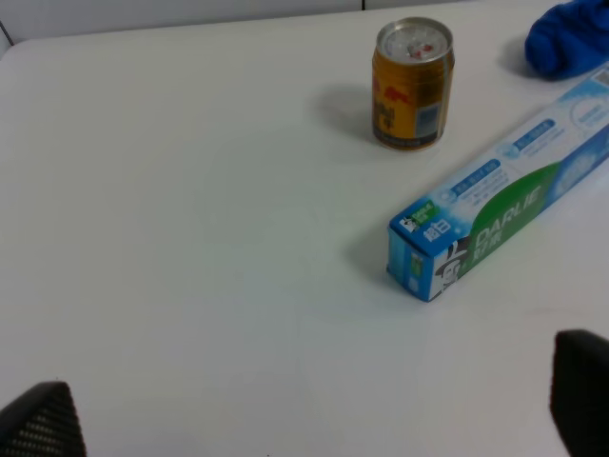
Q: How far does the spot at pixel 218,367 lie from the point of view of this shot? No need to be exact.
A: about 40cm
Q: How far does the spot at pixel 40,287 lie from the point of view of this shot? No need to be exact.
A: about 45cm
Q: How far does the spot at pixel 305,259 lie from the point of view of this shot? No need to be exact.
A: about 45cm
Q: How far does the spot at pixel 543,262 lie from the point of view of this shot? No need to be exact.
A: about 43cm
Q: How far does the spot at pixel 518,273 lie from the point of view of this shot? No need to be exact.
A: about 43cm
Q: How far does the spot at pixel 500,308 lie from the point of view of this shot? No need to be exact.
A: about 41cm
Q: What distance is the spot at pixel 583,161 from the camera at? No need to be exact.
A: about 45cm
